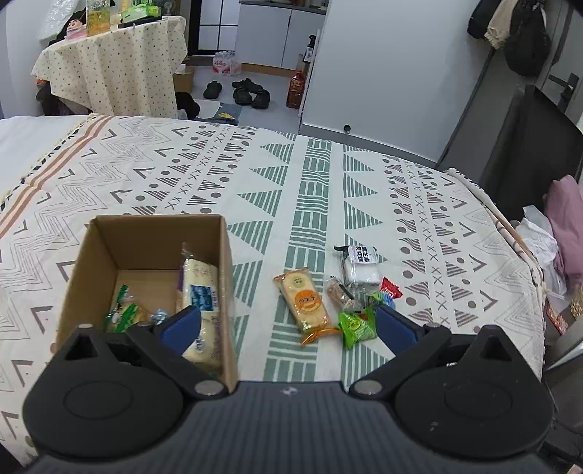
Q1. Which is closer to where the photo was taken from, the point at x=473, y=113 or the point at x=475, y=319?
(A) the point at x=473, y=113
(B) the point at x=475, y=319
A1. B

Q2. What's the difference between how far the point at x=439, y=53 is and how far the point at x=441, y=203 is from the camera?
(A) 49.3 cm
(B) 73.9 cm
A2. A

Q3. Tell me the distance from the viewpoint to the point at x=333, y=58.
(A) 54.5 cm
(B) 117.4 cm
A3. B

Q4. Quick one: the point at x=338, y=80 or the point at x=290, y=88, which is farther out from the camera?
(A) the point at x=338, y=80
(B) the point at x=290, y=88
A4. B

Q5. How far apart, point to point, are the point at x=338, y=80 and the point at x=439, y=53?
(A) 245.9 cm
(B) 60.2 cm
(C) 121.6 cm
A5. B

